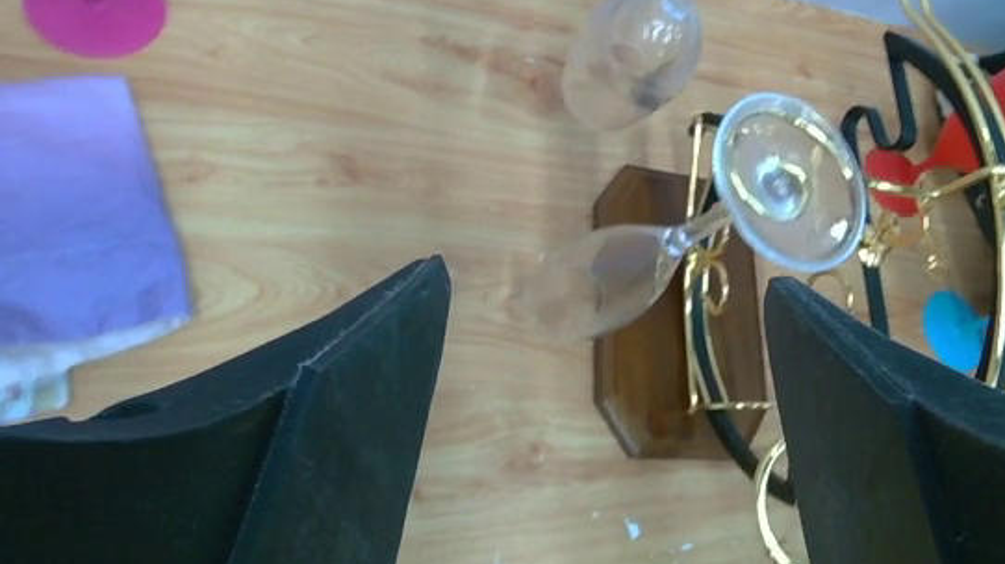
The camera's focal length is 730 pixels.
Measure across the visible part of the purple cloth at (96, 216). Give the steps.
Physical span ≈ 16.4 cm
Endpoints: (96, 76), (96, 357)
Span in pixels = 357 - 76 = 281 px
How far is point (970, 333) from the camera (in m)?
0.67
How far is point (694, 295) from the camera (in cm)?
52.2
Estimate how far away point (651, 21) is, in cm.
37.8
